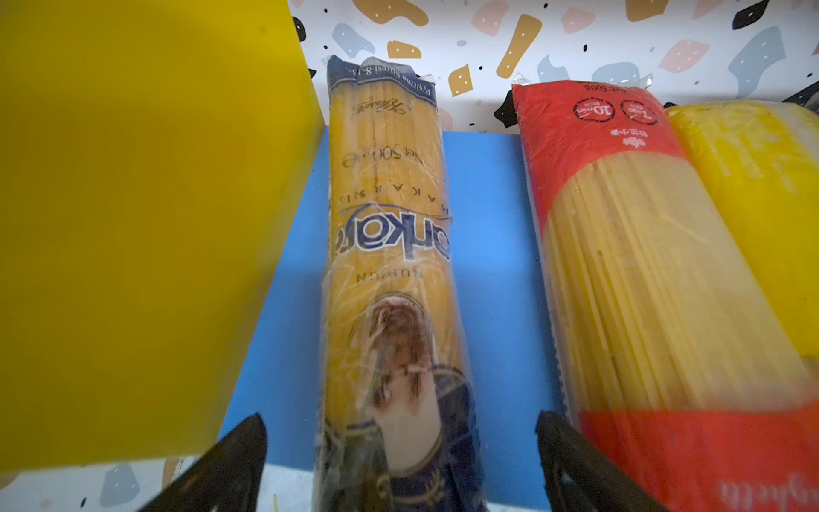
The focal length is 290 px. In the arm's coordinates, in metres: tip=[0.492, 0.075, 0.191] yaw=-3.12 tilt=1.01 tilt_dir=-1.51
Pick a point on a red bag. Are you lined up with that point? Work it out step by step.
Red bag: at (620, 266)
Where the gripper would land if lowered straight down: (401, 434)
Error right in the picture: about 0.091 m
Error up in the picture: about 0.056 m
Picture right, in the arm's axes = (cos(yaw), sin(yaw)) = (cos(-3.12), sin(-3.12)) = (-1.000, -0.022)
Picture up, in the arm's axes = (-sin(yaw), cos(yaw)) = (0.022, -1.000)
Move = error right * picture right + error up * picture up = 0.091 * (-1.000, -0.022) + 0.056 * (0.022, -1.000) = (-0.090, -0.058) m
New position = tip + move = (0.492, 0.075) + (-0.090, -0.058) = (0.402, 0.017) m
Length of the move = sqrt((-0.090)^2 + (-0.058)^2) = 0.107 m
Lined up (within 0.02 m)? 0.107 >= 0.02, so no
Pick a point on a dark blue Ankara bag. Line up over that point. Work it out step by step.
Dark blue Ankara bag: at (390, 248)
Where the gripper would land if lowered straight down: (401, 434)
Error right in the picture: about -0.005 m
Error up in the picture: about 0.067 m
Picture right, in the arm's axes = (cos(yaw), sin(yaw)) = (cos(-3.12), sin(-3.12)) = (-1.000, -0.022)
Picture up, in the arm's axes = (-sin(yaw), cos(yaw)) = (0.022, -1.000)
Move = error right * picture right + error up * picture up = -0.005 * (-1.000, -0.022) + 0.067 * (0.022, -1.000) = (0.006, -0.067) m
New position = tip + move = (0.492, 0.075) + (0.006, -0.067) = (0.498, 0.008) m
Length of the move = sqrt(0.006^2 + (-0.067)^2) = 0.067 m
Lined up before the move (within 0.02 m)? 0.067 >= 0.02, so no
